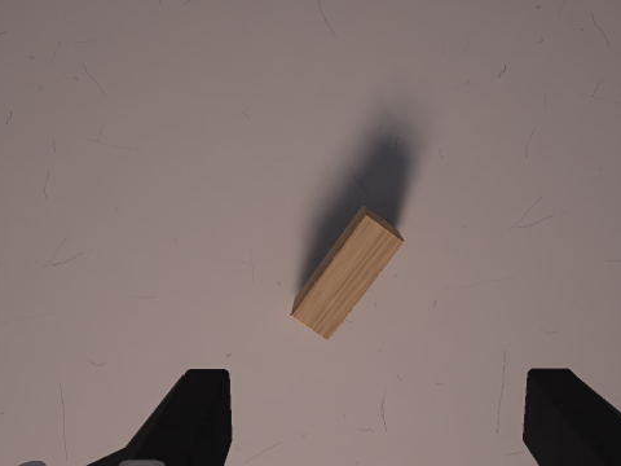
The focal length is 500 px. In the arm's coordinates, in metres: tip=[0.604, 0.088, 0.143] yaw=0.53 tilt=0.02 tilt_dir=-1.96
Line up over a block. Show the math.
Block: pixel (346, 273)
Going straight down, the gripper lands at: (354, 244)
Gap right in the picture: about -0.005 m
Gap up in the picture: about -0.016 m
Picture right, in the arm's axes = (cos(yaw), sin(yaw)) = (cos(0.53), sin(0.53)) = (0.863, 0.506)
Picture up, in the arm's axes = (-sin(yaw), cos(yaw)) = (-0.506, 0.863)
Move = gap right * picture right + gap up * picture up = -0.005 * (0.863, 0.506) + (-0.016) * (-0.506, 0.863) = (0.004, -0.016) m
Goal = tip + move = (0.604, 0.088) + (0.004, -0.016) = (0.608, 0.072) m
Length of the move = sqrt(0.004^2 + (-0.016)^2) = 0.016 m
Lined up to begin with (within 0.02 m)? 0.016 < 0.02, so yes
